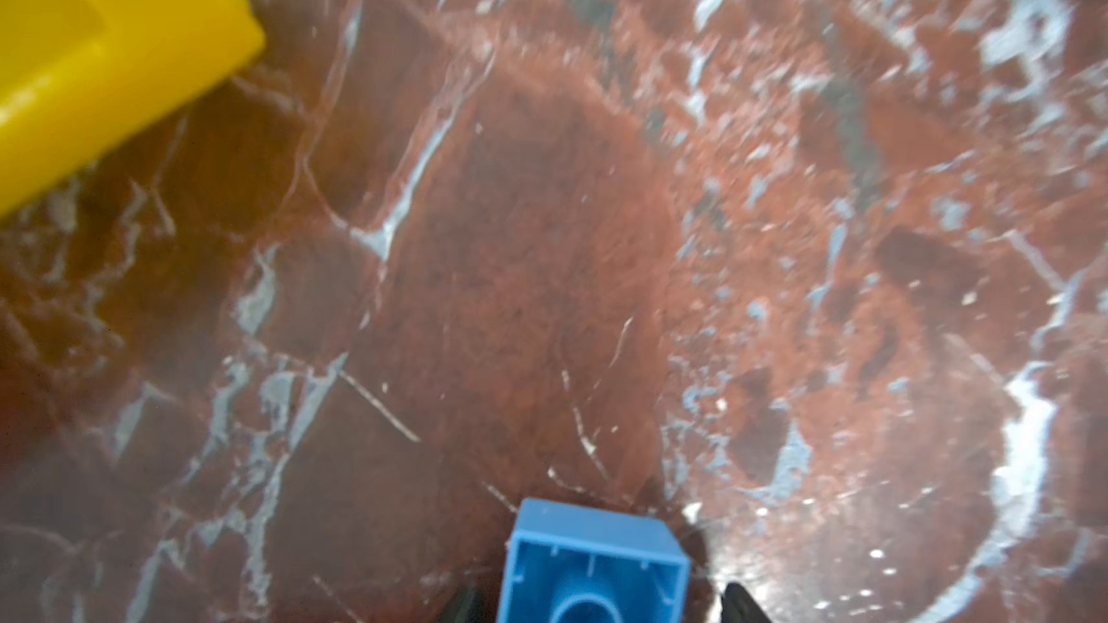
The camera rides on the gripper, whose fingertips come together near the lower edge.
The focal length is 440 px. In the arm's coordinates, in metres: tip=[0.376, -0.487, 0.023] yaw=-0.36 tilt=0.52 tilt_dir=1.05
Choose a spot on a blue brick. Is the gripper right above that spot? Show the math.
Blue brick: pixel (596, 576)
Where the gripper would land: (600, 608)
Gap right in the picture ≈ -0.002 m
Gap up in the picture ≈ 0.013 m
Picture right, in the arm's axes = (cos(yaw), sin(yaw)) = (cos(-0.36), sin(-0.36)) = (0.936, -0.352)
Picture up, in the arm's axes = (-sin(yaw), cos(yaw)) = (0.352, 0.936)
Move = gap right · picture right + gap up · picture up = -0.002 · (0.936, -0.352) + 0.013 · (0.352, 0.936) = (0.003, 0.013) m
Goal = tip + move = (0.376, -0.487) + (0.003, 0.013) = (0.379, -0.474) m
Length of the move = √(0.003² + 0.013²) = 0.013 m
Lined up (within 0.02 m)? 0.013 < 0.02, so yes
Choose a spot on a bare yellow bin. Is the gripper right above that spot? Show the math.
Bare yellow bin: pixel (102, 50)
Where the gripper would land: (600, 608)
Gap right in the picture ≈ -0.071 m
Gap up in the picture ≈ 0.090 m
Picture right, in the arm's axes = (cos(yaw), sin(yaw)) = (cos(-0.36), sin(-0.36)) = (0.936, -0.352)
Picture up, in the arm's axes = (-sin(yaw), cos(yaw)) = (0.352, 0.936)
Move = gap right · picture right + gap up · picture up = -0.071 · (0.936, -0.352) + 0.090 · (0.352, 0.936) = (-0.035, 0.109) m
Goal = tip + move = (0.376, -0.487) + (-0.035, 0.109) = (0.341, -0.378) m
Length of the move = √((-0.035)² + 0.109²) = 0.114 m
Lined up (within 0.02 m)? 0.114 ≥ 0.02, so no
